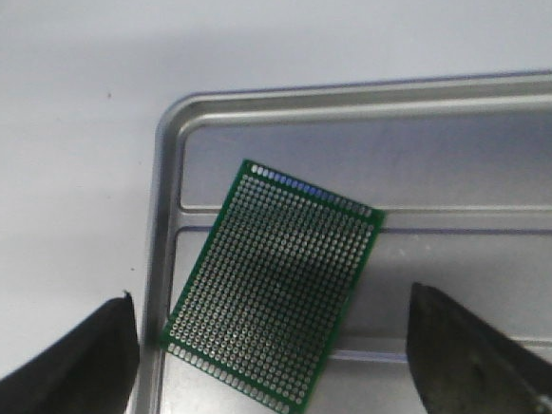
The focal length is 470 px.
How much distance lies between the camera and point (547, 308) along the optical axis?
0.16 meters

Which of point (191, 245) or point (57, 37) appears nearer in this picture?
point (191, 245)

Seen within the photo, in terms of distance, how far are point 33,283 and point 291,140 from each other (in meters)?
0.12

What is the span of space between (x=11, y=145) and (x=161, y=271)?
10.1cm

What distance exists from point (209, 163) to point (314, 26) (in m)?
0.08

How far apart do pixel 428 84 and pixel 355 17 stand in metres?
0.05

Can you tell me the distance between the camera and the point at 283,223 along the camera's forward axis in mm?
185

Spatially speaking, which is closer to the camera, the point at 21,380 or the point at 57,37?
the point at 21,380

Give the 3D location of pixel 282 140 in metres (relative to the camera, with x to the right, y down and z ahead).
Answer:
(0.003, -0.028, 0.193)

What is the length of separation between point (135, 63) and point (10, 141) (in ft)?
0.23

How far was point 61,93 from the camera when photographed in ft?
0.72

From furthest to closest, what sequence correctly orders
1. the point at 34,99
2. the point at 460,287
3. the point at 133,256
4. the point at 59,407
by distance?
the point at 34,99
the point at 133,256
the point at 460,287
the point at 59,407

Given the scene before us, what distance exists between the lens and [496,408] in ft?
0.26

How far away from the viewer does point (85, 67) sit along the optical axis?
0.726 ft

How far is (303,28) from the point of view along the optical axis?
206 mm

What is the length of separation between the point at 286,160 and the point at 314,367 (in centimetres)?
8.0

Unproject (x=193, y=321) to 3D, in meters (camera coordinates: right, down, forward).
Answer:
(-0.032, 0.044, 0.181)

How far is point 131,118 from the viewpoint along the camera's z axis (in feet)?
0.69

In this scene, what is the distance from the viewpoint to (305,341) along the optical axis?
172mm

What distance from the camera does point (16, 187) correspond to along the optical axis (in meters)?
0.21

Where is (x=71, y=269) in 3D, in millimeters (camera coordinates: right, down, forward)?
(-87, 26, 198)

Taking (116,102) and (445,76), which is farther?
(116,102)

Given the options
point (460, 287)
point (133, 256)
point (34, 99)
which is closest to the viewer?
point (460, 287)
